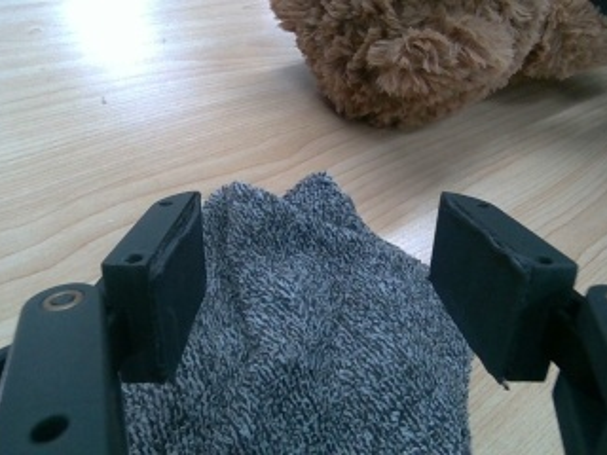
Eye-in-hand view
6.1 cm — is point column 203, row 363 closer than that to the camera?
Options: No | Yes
No
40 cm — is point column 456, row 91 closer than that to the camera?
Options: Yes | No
Yes
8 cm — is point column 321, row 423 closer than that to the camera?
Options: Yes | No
No
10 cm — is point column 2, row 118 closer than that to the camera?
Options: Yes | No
No
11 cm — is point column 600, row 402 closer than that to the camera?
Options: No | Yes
Yes
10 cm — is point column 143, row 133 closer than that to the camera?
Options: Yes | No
No
